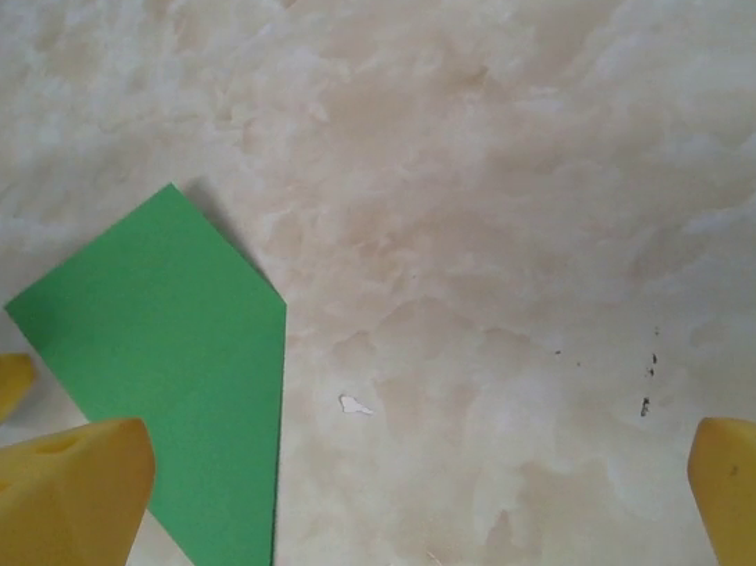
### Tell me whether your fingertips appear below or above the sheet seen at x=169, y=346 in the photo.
below

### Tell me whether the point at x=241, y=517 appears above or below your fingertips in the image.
below

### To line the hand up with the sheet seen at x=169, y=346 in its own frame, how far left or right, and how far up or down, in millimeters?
118 left; 85 down

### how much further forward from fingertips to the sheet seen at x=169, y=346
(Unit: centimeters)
14.2

